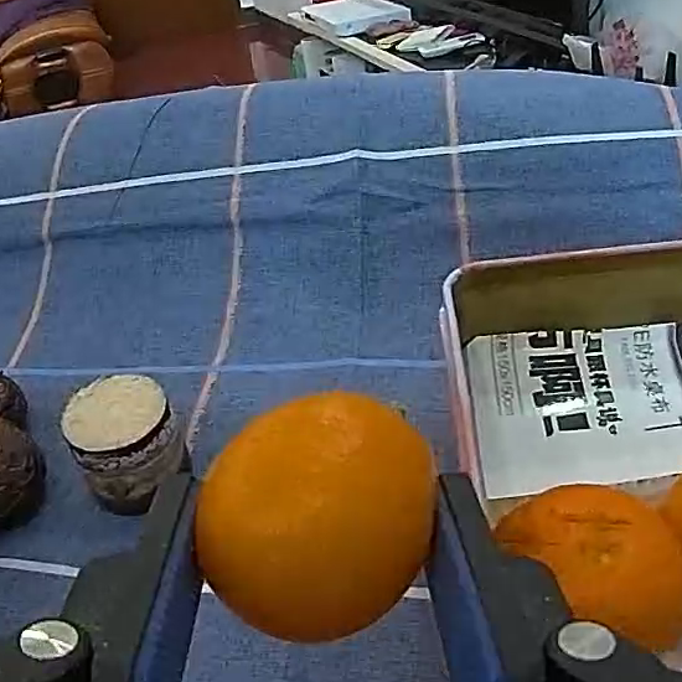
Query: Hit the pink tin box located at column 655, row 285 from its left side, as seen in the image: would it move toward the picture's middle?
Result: No
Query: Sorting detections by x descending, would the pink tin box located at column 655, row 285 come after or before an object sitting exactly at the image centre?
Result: Before
